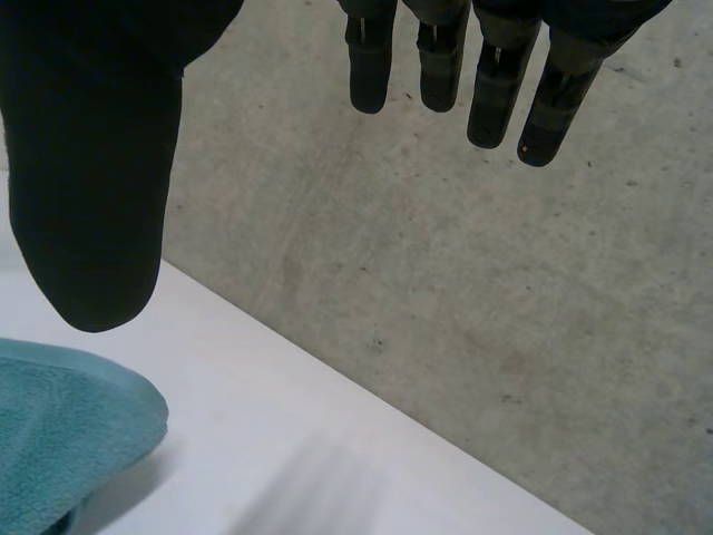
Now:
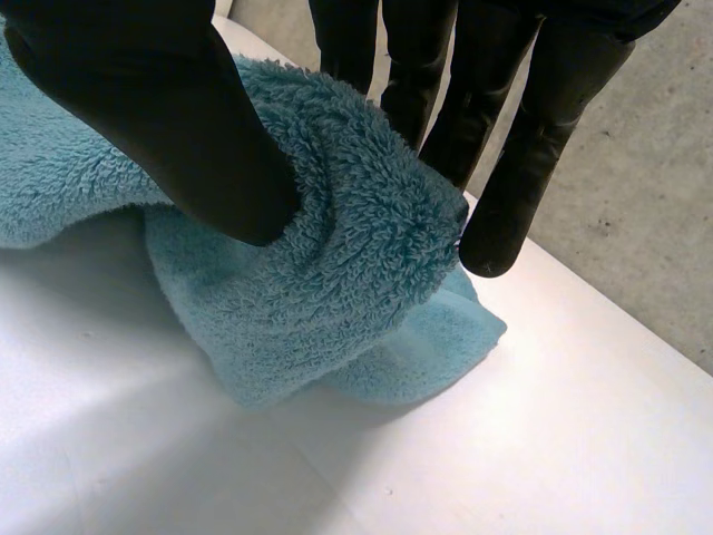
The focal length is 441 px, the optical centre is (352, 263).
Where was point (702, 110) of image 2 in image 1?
[424, 250]
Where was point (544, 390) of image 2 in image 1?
out of view
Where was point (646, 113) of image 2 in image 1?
[388, 252]
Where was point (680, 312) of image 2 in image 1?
[446, 410]
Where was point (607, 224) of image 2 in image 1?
[380, 343]
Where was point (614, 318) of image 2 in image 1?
[394, 427]
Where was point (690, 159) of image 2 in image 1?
[424, 287]
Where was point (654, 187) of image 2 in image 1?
[406, 310]
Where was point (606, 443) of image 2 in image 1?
out of view
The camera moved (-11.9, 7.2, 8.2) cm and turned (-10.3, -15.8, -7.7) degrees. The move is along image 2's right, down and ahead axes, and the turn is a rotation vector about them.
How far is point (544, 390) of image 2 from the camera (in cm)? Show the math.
In image 1: out of view, so can't triangulate
Depth ≈ 34.4 cm
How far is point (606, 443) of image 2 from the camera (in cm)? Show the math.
In image 1: out of view, so can't triangulate
Depth ≈ 33.3 cm
